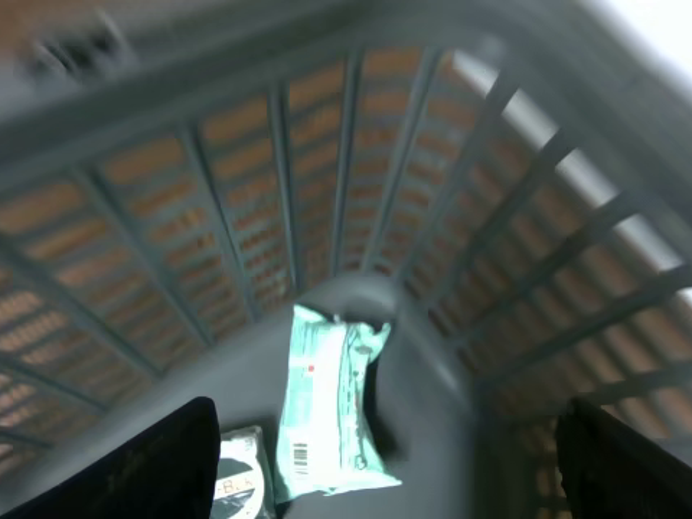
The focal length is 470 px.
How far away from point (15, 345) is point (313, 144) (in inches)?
6.21

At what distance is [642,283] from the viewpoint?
7.60 inches

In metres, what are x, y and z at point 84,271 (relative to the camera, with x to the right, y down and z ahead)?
(-0.108, 0.005, 0.202)

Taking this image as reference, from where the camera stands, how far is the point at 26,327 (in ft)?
0.684

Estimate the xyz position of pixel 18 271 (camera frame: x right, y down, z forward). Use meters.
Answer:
(-0.120, 0.005, 0.182)

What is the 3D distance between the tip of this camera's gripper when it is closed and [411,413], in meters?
0.269

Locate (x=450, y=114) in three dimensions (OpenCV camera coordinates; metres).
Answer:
(0.053, -0.073, 0.234)

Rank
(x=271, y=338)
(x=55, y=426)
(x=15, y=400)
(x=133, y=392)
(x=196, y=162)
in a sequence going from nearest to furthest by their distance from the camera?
(x=196, y=162) < (x=15, y=400) < (x=55, y=426) < (x=133, y=392) < (x=271, y=338)

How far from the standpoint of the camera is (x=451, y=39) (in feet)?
0.685

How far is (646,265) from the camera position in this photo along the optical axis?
0.617 feet

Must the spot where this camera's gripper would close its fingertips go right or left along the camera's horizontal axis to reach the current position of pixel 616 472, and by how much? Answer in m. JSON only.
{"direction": "right", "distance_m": 0.032}

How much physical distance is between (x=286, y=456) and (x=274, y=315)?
0.327ft

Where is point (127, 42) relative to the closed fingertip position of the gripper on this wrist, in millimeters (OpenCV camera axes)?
(-69, -96, 44)

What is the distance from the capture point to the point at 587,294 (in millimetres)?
221

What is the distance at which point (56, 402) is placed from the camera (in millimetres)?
270

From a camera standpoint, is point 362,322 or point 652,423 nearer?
point 652,423

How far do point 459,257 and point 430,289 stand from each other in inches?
2.07

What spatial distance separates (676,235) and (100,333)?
26.7 centimetres

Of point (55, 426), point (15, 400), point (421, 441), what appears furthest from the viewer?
point (421, 441)

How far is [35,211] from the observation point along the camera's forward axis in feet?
0.546

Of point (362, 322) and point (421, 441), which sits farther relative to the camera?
point (362, 322)

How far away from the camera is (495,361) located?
30.9cm

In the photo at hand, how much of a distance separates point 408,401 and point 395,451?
0.122 ft

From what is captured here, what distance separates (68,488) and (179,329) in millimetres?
228

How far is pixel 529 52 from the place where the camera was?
0.192 metres

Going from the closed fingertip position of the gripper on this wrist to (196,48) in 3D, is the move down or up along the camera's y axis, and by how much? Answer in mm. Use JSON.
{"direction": "up", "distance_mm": 101}

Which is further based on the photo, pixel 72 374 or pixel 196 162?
pixel 72 374
